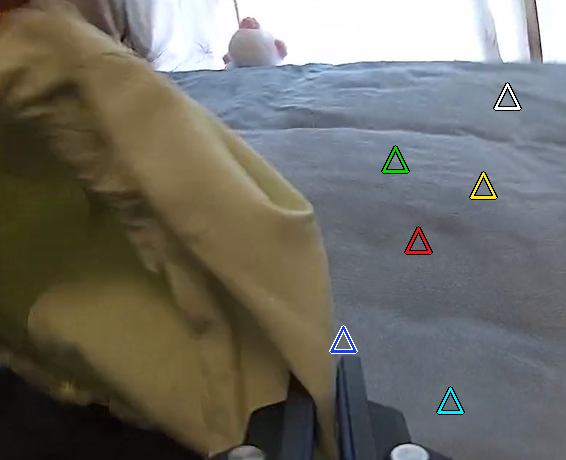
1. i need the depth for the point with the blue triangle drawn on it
355 mm
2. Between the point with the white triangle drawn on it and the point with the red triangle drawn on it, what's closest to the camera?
The point with the red triangle drawn on it
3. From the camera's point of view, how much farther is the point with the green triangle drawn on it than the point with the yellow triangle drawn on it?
77 mm
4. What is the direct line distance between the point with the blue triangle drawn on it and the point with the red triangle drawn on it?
138 mm
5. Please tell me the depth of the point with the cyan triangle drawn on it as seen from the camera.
287 mm
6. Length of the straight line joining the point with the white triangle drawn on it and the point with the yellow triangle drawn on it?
312 mm
